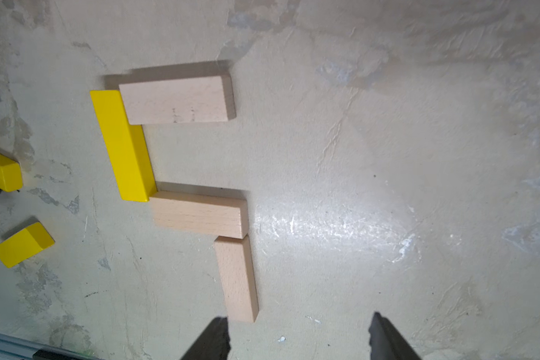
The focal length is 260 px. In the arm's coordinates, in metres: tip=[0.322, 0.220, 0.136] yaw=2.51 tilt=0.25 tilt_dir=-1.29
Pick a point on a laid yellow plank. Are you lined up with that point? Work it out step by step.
Laid yellow plank: pixel (32, 240)
Going straight down, the gripper lands at: (331, 211)
Gap right in the picture ≈ -0.350 m
Gap up in the picture ≈ -0.063 m
Picture right, in the arm's axes = (cos(yaw), sin(yaw)) = (cos(2.51), sin(2.51)) = (-0.807, 0.590)
Picture up, in the arm's axes = (-sin(yaw), cos(yaw)) = (-0.590, -0.807)
Move = gap right × picture right + gap up × picture up = -0.350 × (-0.807, 0.590) + (-0.063) × (-0.590, -0.807) = (0.320, -0.156) m
Target = tip + move = (0.322, 0.220) + (0.320, -0.156) = (0.642, 0.064) m
Length of the move = √(0.320² + (-0.156)²) = 0.356 m
Lined up (within 0.02 m)? 0.356 ≥ 0.02, so no
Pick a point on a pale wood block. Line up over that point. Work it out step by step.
Pale wood block: pixel (206, 215)
Going straight down, the gripper lands at: (331, 211)
Gap right in the picture ≈ -0.108 m
Gap up in the picture ≈ -0.008 m
Picture right, in the arm's axes = (cos(yaw), sin(yaw)) = (cos(2.51), sin(2.51)) = (-0.807, 0.590)
Picture up, in the arm's axes = (-sin(yaw), cos(yaw)) = (-0.590, -0.807)
Move = gap right × picture right + gap up × picture up = -0.108 × (-0.807, 0.590) + (-0.008) × (-0.590, -0.807) = (0.092, -0.057) m
Target = tip + move = (0.322, 0.220) + (0.092, -0.057) = (0.414, 0.163) m
Length of the move = √(0.092² + (-0.057)²) = 0.108 m
Lined up before the move (within 0.02 m)? 0.108 ≥ 0.02, so no
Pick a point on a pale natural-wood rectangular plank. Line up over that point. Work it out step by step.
Pale natural-wood rectangular plank: pixel (196, 99)
Going straight down, the gripper lands at: (331, 211)
Gap right in the picture ≈ -0.100 m
Gap up in the picture ≈ 0.081 m
Picture right, in the arm's axes = (cos(yaw), sin(yaw)) = (cos(2.51), sin(2.51)) = (-0.807, 0.590)
Picture up, in the arm's axes = (-sin(yaw), cos(yaw)) = (-0.590, -0.807)
Move = gap right × picture right + gap up × picture up = -0.100 × (-0.807, 0.590) + 0.081 × (-0.590, -0.807) = (0.033, -0.124) m
Target = tip + move = (0.322, 0.220) + (0.033, -0.124) = (0.355, 0.096) m
Length of the move = √(0.033² + (-0.124)²) = 0.128 m
Lined up before the move (within 0.02 m)? 0.128 ≥ 0.02, so no
